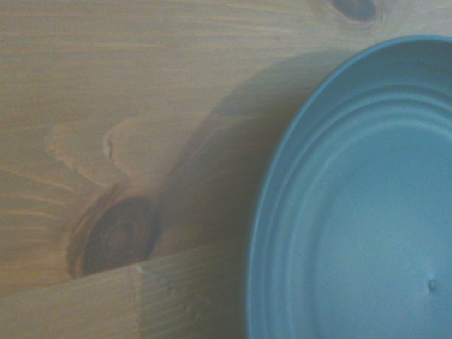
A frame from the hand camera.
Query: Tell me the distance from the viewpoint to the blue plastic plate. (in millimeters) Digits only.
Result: 163
